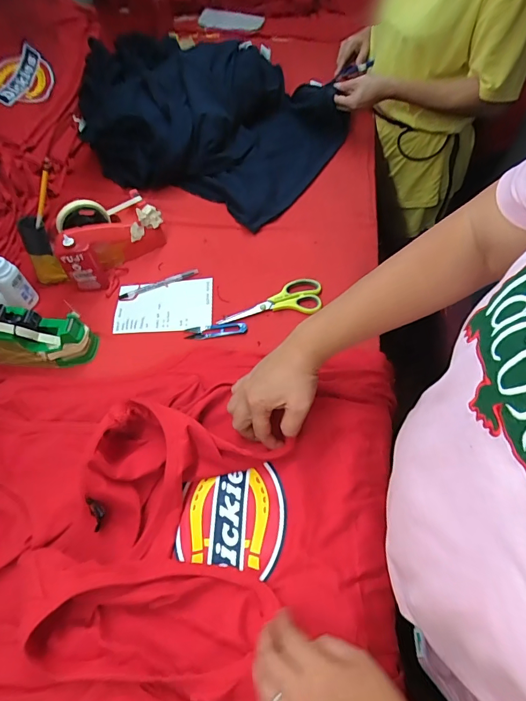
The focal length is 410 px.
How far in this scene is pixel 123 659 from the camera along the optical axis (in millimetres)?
423

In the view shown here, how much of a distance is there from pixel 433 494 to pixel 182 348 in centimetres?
44.0

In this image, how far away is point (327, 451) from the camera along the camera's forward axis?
55.3 cm

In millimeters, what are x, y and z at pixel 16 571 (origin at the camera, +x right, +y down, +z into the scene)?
(-283, 254, 473)

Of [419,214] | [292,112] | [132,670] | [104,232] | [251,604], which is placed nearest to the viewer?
[132,670]

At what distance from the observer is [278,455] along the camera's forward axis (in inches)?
20.96

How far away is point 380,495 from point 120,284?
55.2 cm

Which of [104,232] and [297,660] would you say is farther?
[104,232]

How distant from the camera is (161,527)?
0.50 meters

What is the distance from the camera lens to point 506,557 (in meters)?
0.23

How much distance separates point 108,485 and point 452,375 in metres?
0.40

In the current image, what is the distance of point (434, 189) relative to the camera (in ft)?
3.55

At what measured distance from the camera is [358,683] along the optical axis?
1.150 ft

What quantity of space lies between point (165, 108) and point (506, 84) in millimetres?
693

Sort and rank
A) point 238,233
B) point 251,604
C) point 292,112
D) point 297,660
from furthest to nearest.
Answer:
point 292,112 > point 238,233 > point 251,604 > point 297,660

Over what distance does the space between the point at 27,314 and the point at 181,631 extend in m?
0.48

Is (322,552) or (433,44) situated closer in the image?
(322,552)

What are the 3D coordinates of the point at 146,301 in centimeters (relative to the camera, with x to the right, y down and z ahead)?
(-20.4, -8.5, 72.2)

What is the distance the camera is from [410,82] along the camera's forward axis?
0.88m

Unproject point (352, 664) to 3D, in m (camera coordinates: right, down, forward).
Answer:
(0.079, 0.278, 0.365)

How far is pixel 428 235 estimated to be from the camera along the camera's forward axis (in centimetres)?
44.0

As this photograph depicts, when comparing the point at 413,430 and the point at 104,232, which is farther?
the point at 104,232

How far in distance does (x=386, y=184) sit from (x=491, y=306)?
0.99 metres
